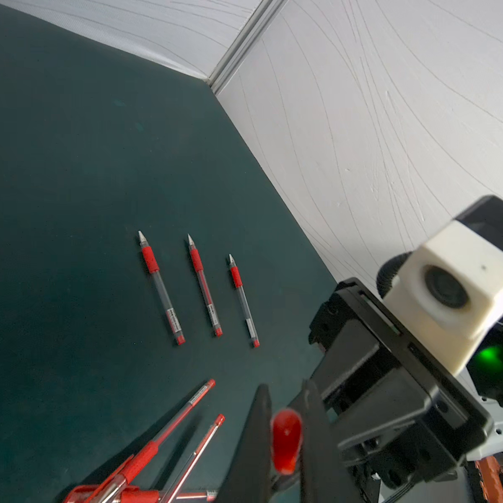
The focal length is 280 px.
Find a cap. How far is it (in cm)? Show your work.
Location: (286, 439)
Opposite edges: (287, 408), (287, 475)
Size in pixels = 475 − 408 = 67 px
Physical size ≈ 1.9 cm
Distance from the camera = focal length × physical size / size in pixels = 280 × 1.9 / 67 = 7.9 cm
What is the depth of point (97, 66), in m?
0.445
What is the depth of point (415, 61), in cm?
56.9
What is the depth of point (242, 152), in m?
0.668
